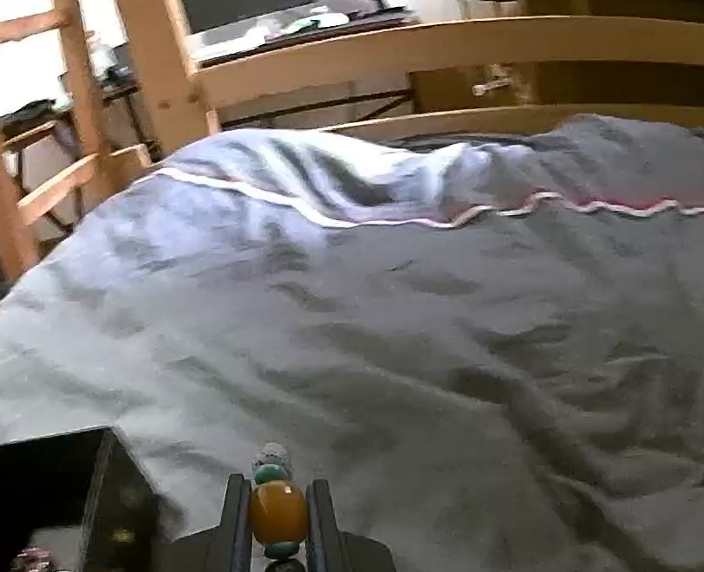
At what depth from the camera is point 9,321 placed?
42.3cm

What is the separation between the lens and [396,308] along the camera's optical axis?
1.350 feet

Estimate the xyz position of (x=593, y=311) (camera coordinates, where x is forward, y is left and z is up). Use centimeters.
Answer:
(35.9, -17.5, -1.3)

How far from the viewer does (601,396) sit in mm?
310

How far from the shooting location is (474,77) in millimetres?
1763

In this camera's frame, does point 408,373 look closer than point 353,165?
Yes

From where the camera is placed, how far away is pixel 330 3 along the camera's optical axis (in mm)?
1761

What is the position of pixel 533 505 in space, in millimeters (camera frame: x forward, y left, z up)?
(261, -102, -114)

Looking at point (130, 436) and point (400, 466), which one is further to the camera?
point (130, 436)

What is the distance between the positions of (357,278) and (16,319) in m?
0.32

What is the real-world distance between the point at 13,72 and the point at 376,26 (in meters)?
1.82

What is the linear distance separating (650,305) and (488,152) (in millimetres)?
333

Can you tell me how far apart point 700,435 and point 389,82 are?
179.6 cm

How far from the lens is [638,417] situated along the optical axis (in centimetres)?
29.2

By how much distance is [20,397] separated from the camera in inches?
14.55

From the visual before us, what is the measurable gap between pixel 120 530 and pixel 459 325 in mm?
257

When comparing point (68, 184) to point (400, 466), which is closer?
point (400, 466)

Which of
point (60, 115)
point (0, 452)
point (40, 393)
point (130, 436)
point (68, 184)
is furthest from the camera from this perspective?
point (60, 115)

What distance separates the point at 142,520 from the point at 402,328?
0.701 ft

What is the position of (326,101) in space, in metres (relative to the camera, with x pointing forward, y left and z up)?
(1.948, 0.081, 0.700)

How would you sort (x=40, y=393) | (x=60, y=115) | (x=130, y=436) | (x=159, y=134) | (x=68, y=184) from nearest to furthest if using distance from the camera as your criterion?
(x=130, y=436)
(x=40, y=393)
(x=68, y=184)
(x=159, y=134)
(x=60, y=115)

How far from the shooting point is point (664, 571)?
0.624ft

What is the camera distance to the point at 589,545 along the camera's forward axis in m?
0.23
